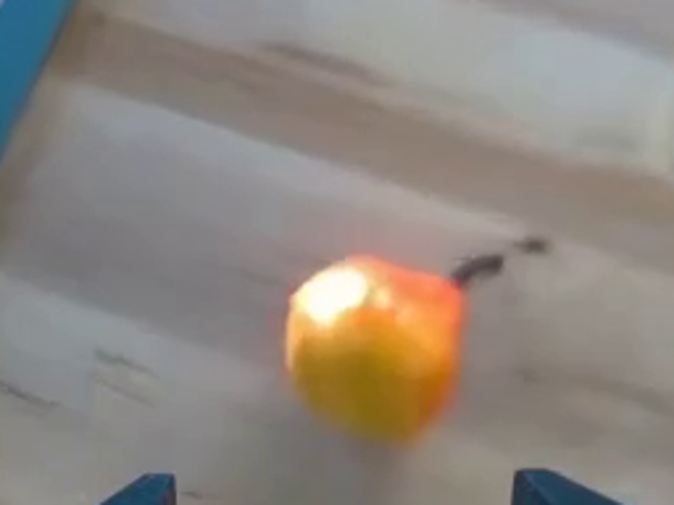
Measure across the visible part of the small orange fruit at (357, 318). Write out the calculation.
Physical size ≈ 2.8 cm
Endpoints: (293, 295), (459, 355)
Size in the image = √((459 − 293)² + (355 − 295)²) = 177 px
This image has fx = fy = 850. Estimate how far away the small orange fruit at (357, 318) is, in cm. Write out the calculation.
Depth = focal length × physical size / size in the image = 850 × 2.8 / 177 = 13.4 cm
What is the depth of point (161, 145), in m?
0.167
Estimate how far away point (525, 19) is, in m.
0.171
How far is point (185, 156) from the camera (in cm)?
16.6
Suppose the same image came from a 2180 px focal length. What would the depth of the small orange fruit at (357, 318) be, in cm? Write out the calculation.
Depth = focal length × physical size / size in the image = 2180 × 2.8 / 177 = 34.5 cm
